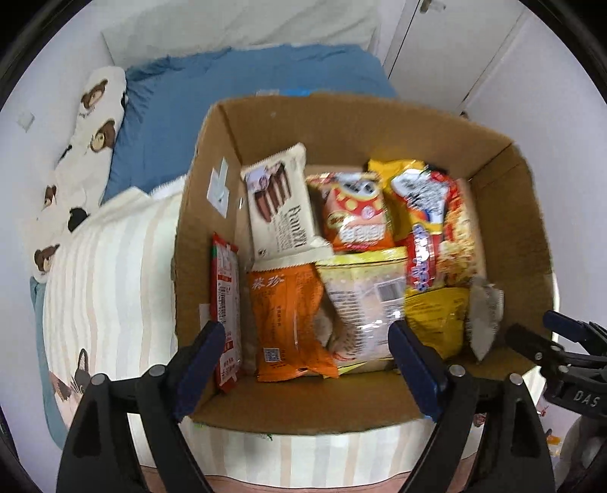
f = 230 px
The camera depth at the white wafer pack at [283, 203] is 209 mm.
From the camera's viewpoint, the farther of the spot at pixel [219, 443] and the blue pillow at [243, 83] is the blue pillow at [243, 83].
The estimated depth of the red pack at [227, 307] from the camera is 186 mm.
